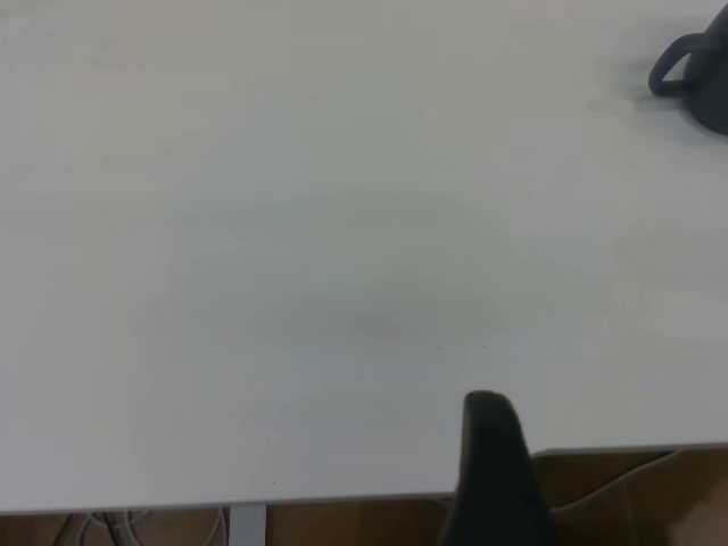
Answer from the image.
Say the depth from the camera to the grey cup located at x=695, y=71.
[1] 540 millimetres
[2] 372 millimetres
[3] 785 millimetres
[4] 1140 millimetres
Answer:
1
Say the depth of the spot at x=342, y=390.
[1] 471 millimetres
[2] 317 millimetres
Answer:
1
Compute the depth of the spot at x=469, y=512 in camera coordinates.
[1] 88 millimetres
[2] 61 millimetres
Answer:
1
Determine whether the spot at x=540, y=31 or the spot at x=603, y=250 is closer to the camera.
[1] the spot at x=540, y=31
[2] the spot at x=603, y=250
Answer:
2
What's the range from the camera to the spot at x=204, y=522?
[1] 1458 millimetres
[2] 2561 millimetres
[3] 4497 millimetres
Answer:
1
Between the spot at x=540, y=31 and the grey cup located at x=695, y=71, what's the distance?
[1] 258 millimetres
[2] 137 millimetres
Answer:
2
